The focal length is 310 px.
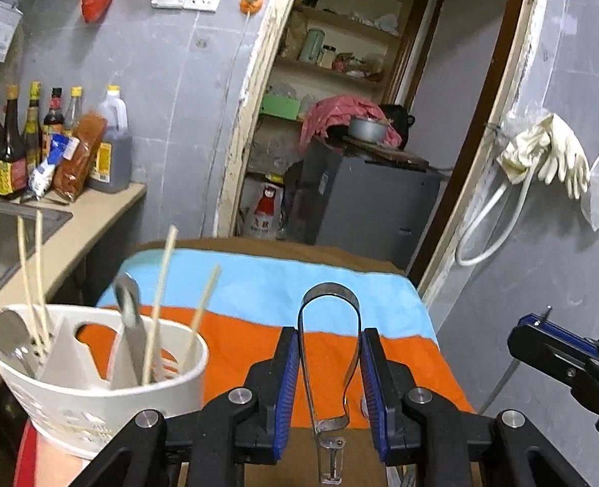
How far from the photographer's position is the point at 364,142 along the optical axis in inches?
55.75

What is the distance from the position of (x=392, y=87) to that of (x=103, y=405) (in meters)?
2.118

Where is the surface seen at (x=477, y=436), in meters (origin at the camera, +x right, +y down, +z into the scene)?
(0.046, 0.051, 0.060)

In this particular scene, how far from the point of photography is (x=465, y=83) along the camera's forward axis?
3.847 ft

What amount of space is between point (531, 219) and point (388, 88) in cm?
144.9

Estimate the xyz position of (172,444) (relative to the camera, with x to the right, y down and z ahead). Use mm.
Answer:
(-35, 52, 65)

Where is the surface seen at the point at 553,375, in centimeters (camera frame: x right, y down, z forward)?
(11.8, 6.1, 9.9)

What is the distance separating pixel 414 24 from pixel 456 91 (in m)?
0.803

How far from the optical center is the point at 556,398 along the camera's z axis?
0.511 metres

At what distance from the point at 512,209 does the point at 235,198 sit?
0.820m

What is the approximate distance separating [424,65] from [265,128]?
43.79 inches

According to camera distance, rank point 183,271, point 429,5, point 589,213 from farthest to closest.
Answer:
point 429,5
point 589,213
point 183,271

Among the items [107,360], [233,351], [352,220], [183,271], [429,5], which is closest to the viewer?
[107,360]

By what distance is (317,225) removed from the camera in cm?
131.5

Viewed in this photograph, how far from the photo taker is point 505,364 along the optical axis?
0.729m

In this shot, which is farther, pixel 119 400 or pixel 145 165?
pixel 145 165

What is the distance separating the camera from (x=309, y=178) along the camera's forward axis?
149.0 cm

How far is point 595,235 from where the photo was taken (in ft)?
1.655

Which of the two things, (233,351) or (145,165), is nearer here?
(233,351)

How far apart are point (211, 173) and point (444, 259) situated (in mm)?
778

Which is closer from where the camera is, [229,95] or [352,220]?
[229,95]

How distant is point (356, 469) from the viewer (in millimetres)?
243

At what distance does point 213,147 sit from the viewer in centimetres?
73.7
